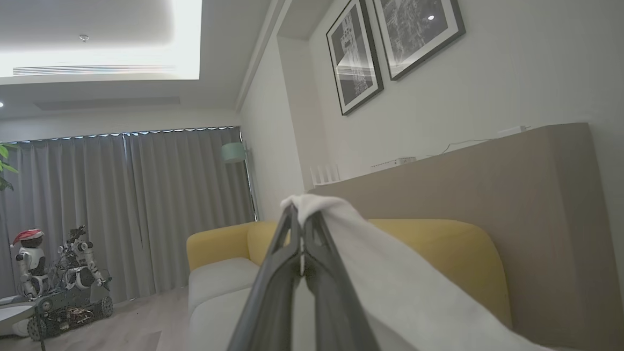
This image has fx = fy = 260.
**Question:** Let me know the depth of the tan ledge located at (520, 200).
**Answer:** 74.3 centimeters

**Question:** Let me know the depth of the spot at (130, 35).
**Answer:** 237.0 centimeters

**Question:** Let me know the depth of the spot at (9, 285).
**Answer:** 247.7 centimeters

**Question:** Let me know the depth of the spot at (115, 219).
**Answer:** 311.8 centimeters

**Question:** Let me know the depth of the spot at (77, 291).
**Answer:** 242.1 centimeters

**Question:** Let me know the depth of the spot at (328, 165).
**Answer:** 219.1 centimeters

